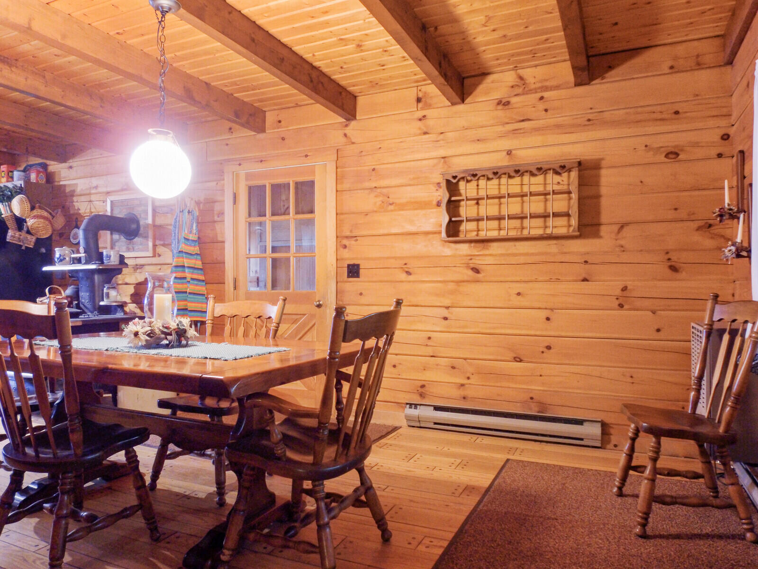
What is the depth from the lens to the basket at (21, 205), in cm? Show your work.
Edges: (21, 194), (21, 217)
Physical span across the view ≈ 23.4 cm
Span in the image = 217 - 194 = 23 px
Focal length ≈ 480 px
Distance from the camera = focal length × physical span / span in the image = 480 × 23.4 / 23 = 488.3 cm
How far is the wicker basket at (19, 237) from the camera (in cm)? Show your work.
Edges: (7, 234), (34, 243)
Physical span across the view ≈ 29.1 cm
Span in the image = √((34 - 7)² + (243 - 234)²) = 28 px
Distance from the camera = focal length × physical span / span in the image = 480 × 29.1 / 28 = 498.9 cm
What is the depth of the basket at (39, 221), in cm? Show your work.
Edges: (38, 205), (38, 238)
Physical span across the view ≈ 33.1 cm
Span in the image = 238 - 205 = 33 px
Distance from the camera = focal length × physical span / span in the image = 480 × 33.1 / 33 = 481.5 cm
